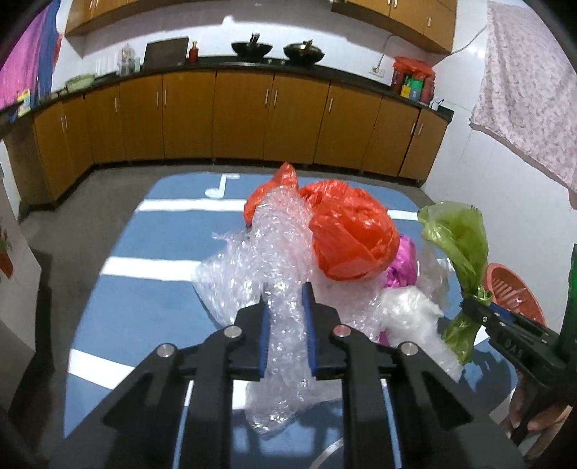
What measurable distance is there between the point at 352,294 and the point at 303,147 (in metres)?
1.517

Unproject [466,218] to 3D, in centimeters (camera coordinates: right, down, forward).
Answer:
(15.5, -1.4, 14.5)

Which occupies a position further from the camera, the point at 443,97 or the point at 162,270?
the point at 443,97

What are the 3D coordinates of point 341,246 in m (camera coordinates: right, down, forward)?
(0.032, 0.006, 0.127)

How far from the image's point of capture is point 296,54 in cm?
118.3

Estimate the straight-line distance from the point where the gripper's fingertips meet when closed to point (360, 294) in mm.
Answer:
52

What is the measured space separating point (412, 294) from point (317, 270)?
7.8 centimetres

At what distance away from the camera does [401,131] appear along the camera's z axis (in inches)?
56.80

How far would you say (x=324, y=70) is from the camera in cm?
151.7

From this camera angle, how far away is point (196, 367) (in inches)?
2.42

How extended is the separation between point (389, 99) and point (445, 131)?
26.77 inches

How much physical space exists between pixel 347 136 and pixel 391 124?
1.257 ft

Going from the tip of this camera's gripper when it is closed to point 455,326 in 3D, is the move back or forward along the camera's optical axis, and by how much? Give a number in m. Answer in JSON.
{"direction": "forward", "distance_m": 0.032}

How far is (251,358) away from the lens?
0.065 meters

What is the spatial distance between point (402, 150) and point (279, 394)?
1916mm

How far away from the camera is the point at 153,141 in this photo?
128.6cm

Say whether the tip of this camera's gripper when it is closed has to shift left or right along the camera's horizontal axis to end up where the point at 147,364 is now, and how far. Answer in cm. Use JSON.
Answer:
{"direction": "left", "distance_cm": 4.6}

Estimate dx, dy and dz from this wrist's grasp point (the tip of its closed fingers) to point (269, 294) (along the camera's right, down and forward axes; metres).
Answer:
(-0.009, -0.005, -0.022)

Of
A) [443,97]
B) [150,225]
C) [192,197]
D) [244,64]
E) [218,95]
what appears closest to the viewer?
[150,225]

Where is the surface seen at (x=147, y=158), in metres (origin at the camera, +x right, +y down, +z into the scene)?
(-1.065, -0.579, 1.364)

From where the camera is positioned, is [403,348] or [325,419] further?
[325,419]

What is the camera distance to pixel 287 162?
1569mm

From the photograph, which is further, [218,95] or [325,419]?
[218,95]

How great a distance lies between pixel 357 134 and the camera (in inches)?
57.30

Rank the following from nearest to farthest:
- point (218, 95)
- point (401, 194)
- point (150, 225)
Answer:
1. point (150, 225)
2. point (401, 194)
3. point (218, 95)

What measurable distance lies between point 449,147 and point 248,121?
5.434 ft

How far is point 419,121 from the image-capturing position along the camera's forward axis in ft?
4.515
